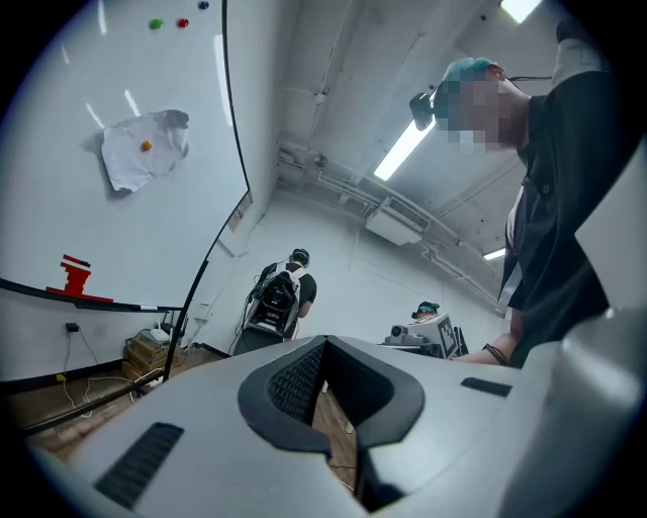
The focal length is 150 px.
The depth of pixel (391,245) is 314 cm.
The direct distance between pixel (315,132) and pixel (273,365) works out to 247 cm.
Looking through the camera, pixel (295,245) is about 259 cm away.
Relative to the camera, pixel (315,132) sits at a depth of 175 cm.
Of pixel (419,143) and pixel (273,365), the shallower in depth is pixel (273,365).
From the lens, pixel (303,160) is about 221 cm away.
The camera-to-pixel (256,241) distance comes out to 240 cm.
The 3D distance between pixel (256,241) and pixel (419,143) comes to 261 cm.
